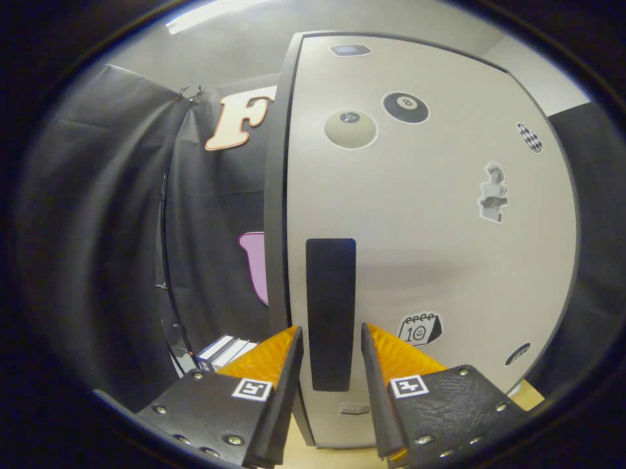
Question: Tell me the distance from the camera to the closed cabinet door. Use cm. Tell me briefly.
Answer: The closed cabinet door sits about 15.0 centimetres away.

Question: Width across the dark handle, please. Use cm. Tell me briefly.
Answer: My estimate is 3.4 centimetres.

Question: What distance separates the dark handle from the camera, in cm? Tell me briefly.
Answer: The camera is 14.7 centimetres from the dark handle.

